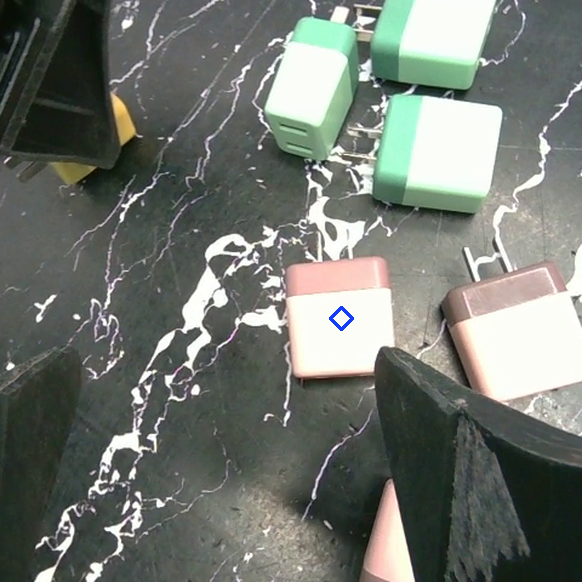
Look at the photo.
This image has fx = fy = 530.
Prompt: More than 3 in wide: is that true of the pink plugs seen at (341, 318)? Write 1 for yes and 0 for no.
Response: 0

